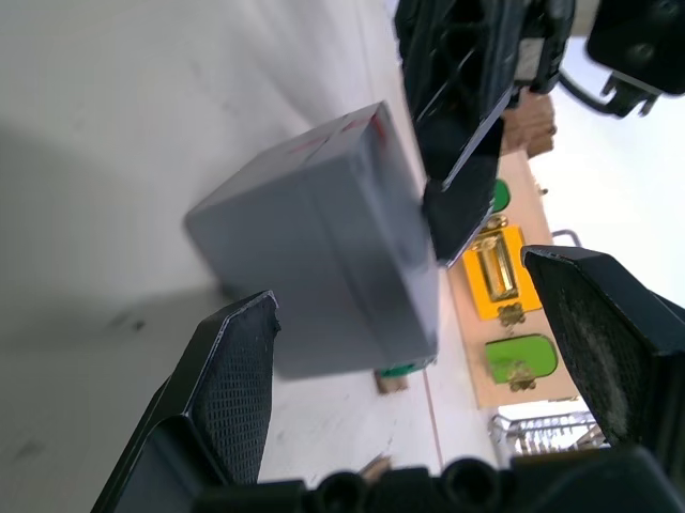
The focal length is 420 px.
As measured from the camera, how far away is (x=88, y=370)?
7.7cm

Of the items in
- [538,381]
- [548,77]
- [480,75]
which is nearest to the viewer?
[480,75]

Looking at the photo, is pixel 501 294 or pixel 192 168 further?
pixel 501 294

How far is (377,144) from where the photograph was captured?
0.114m

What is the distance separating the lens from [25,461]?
6.6 centimetres

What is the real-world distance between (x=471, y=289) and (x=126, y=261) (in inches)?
18.00

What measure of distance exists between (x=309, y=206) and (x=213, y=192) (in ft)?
0.132

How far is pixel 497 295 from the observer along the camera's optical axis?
1.613 feet

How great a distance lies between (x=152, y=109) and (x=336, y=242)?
60 millimetres

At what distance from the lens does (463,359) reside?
0.496 meters

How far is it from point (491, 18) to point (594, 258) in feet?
0.194

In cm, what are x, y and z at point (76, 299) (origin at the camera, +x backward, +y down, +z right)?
(-7.9, 0.9, -5.1)

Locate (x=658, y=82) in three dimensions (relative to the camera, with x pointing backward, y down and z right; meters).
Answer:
(-0.148, -0.061, 0.112)

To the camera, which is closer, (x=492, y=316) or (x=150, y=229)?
(x=150, y=229)

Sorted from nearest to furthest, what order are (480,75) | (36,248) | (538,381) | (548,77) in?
(36,248)
(480,75)
(548,77)
(538,381)

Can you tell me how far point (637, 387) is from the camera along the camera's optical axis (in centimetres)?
6.2

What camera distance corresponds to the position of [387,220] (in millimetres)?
105

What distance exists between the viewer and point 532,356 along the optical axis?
0.480 meters

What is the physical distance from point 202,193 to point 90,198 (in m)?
0.040

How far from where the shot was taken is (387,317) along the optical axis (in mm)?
115

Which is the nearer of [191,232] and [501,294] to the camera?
[191,232]

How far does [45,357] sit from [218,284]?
0.056m

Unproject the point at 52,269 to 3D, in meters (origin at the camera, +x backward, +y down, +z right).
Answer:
(-0.076, 0.003, -0.053)
